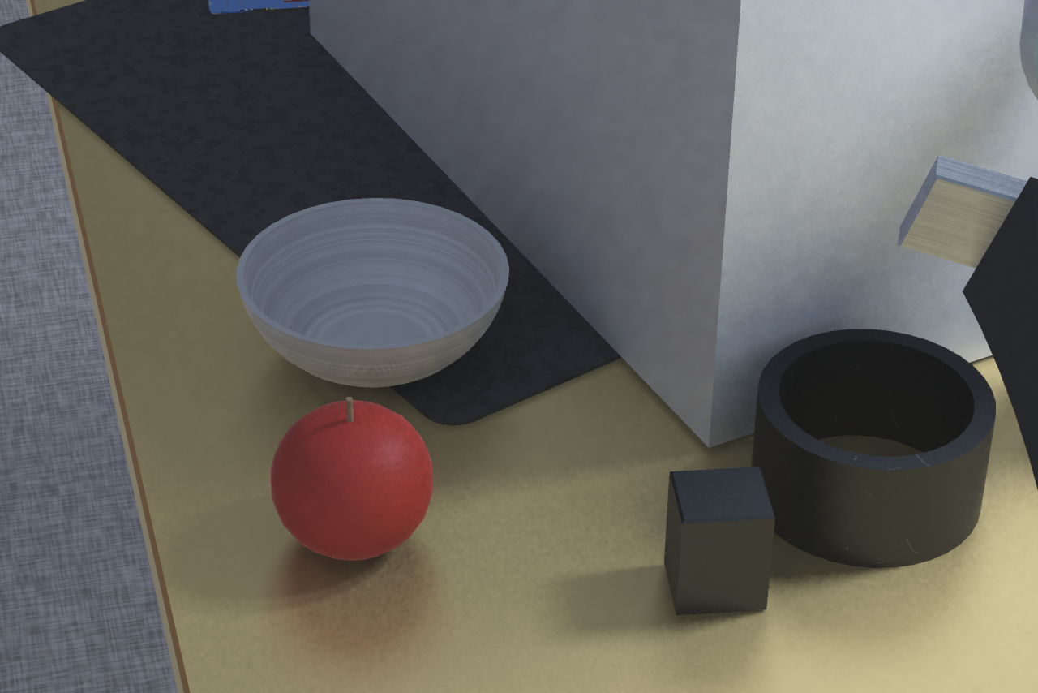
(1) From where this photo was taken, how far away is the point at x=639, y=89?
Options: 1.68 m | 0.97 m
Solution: 0.97 m
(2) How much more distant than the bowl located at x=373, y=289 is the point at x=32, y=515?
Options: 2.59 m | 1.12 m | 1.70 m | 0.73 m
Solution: 1.12 m
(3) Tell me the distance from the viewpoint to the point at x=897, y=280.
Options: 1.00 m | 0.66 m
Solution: 1.00 m
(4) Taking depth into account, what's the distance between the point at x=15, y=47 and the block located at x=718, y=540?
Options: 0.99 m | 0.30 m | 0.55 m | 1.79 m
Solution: 0.55 m
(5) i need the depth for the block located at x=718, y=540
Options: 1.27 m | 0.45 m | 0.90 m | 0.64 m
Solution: 0.90 m
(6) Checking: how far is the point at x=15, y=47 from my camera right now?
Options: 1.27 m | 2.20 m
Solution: 1.27 m
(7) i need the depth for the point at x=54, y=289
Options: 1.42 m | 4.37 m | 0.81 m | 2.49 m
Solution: 2.49 m
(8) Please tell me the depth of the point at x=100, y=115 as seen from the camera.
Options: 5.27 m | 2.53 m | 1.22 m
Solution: 1.22 m
